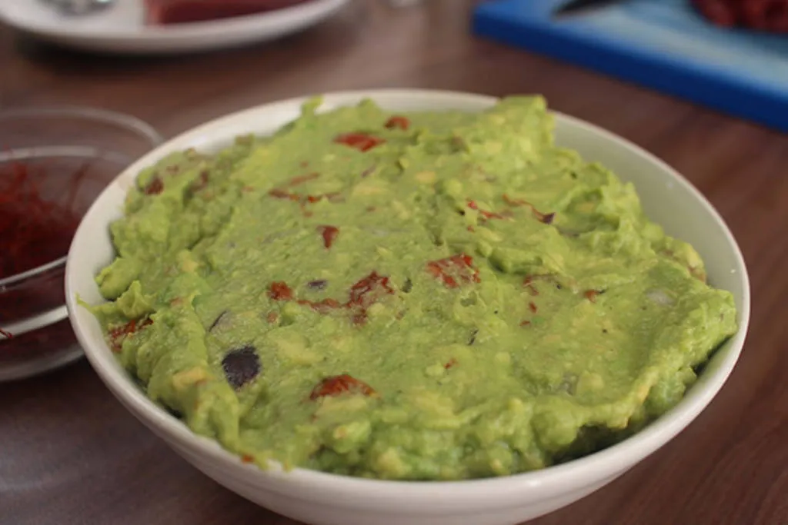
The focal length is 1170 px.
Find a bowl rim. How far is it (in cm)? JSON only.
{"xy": [411, 490], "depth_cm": 26.9}
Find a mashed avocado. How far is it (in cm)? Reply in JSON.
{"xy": [405, 295], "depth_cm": 31.8}
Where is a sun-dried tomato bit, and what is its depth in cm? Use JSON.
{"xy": [340, 387], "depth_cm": 29.0}
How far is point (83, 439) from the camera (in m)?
0.353
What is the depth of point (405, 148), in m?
0.383
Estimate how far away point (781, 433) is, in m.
0.360
